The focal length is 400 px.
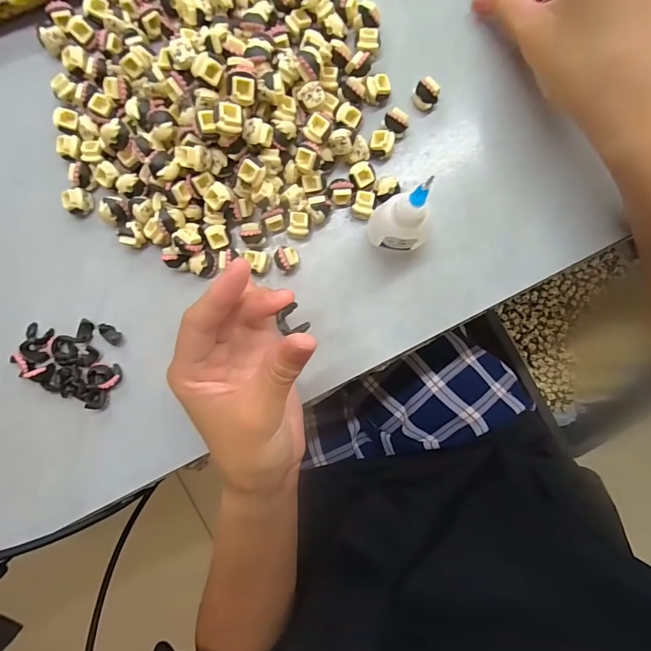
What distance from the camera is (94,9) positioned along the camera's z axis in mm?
247

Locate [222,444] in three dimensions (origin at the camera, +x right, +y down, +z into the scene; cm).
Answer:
(-5.3, 6.1, 20.5)

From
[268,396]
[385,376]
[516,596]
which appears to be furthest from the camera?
[385,376]

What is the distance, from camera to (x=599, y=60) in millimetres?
187

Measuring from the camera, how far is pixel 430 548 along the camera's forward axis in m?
0.28

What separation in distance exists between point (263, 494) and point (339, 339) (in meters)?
0.10

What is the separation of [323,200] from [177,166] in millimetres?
87

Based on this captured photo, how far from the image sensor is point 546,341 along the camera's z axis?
0.87 metres

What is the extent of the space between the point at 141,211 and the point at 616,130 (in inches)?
10.45

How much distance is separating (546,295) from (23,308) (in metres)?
0.92

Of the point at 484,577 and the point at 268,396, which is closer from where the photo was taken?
the point at 268,396

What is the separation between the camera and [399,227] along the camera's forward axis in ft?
0.68

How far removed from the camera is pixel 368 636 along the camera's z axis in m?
0.25

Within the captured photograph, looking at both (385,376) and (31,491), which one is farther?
(385,376)

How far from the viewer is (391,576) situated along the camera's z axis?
0.893 feet

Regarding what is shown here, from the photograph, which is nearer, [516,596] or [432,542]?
[516,596]

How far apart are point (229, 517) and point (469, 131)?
0.940 ft

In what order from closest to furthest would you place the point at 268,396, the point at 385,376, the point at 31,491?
the point at 268,396
the point at 31,491
the point at 385,376

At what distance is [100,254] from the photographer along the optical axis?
10.19 inches

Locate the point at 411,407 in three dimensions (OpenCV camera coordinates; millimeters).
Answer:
(82, 77, 377)

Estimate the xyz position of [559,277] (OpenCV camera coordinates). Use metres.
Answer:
(0.514, -0.106, 0.864)

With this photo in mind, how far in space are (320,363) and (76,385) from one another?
156 mm

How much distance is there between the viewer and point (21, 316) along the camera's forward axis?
259 mm
